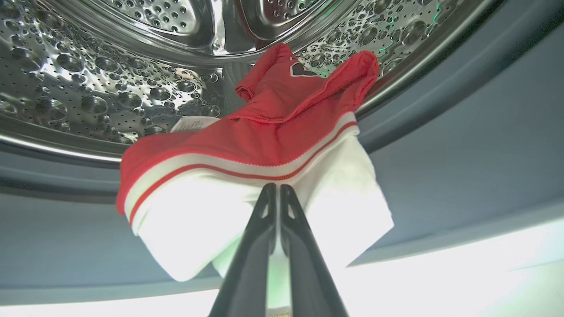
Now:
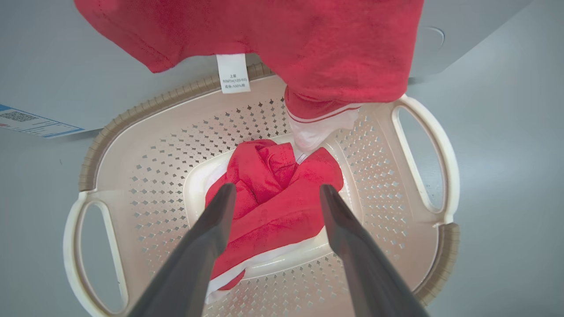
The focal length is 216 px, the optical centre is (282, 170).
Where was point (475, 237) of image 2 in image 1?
out of view
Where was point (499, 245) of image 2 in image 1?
out of view
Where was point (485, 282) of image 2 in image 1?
out of view
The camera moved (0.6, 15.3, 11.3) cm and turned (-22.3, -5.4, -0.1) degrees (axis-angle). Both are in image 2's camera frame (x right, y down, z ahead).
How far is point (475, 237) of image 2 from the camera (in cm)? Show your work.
Match in image 1: out of view, so can't triangulate
Depth by eye ≈ 36.9 cm
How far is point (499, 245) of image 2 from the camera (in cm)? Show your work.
Match in image 1: out of view, so can't triangulate
Depth by eye ≈ 37.5 cm
